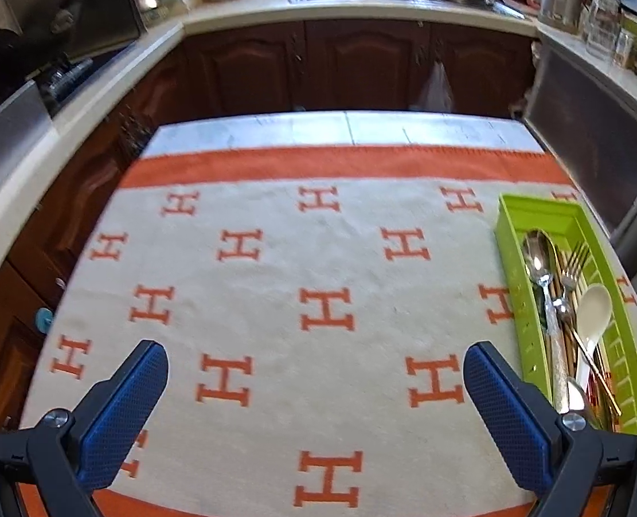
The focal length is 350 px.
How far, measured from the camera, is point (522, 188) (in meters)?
0.42

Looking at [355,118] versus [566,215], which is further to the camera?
[355,118]

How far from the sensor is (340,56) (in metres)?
0.91

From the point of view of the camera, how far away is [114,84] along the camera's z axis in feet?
1.70

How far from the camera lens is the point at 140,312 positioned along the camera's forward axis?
32.4 centimetres

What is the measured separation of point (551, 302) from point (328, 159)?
33.1cm

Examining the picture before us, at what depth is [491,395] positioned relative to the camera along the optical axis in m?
0.09

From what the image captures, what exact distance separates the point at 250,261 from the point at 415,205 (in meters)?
0.20

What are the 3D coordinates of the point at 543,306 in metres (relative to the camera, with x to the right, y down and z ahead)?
(0.218, 0.049, 0.292)

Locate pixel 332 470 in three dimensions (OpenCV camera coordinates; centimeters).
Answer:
(1.1, 16.0, 23.1)

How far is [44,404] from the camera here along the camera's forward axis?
0.830 feet

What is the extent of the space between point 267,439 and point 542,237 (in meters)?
0.34

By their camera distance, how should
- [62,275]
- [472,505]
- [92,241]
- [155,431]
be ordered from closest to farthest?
[472,505] → [155,431] → [92,241] → [62,275]

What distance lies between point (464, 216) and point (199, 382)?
0.33 metres

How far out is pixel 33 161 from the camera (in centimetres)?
36.2

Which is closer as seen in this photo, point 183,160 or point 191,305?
point 191,305

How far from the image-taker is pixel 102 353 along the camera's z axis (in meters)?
0.29

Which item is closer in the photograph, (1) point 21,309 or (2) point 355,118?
(1) point 21,309

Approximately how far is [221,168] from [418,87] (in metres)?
0.79

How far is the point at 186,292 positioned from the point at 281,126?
327 mm

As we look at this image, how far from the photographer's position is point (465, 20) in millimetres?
789

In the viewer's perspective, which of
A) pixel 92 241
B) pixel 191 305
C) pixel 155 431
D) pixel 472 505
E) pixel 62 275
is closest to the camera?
pixel 472 505

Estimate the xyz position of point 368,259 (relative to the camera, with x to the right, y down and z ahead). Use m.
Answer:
(0.051, 0.002, 0.356)
